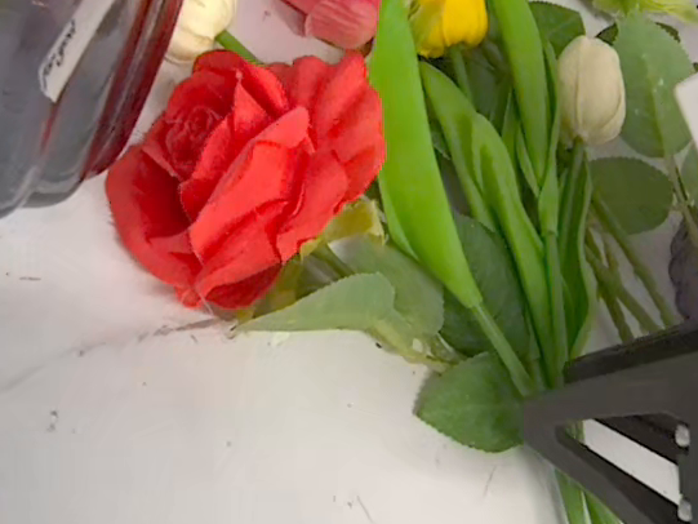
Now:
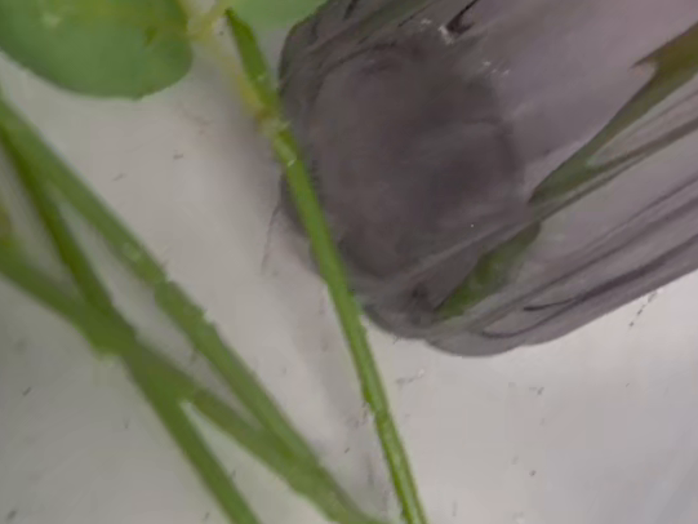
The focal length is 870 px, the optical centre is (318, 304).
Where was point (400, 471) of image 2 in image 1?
out of view
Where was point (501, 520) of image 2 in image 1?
out of view
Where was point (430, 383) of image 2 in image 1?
out of view
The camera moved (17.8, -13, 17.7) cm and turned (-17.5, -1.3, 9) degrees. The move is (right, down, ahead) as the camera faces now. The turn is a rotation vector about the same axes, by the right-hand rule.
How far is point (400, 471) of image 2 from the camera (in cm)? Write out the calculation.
Same point in image 1: out of view, so can't triangulate
Depth by eye ≈ 19.4 cm
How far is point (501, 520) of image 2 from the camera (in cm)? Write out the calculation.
Same point in image 1: out of view, so can't triangulate
Depth by eye ≈ 23.1 cm
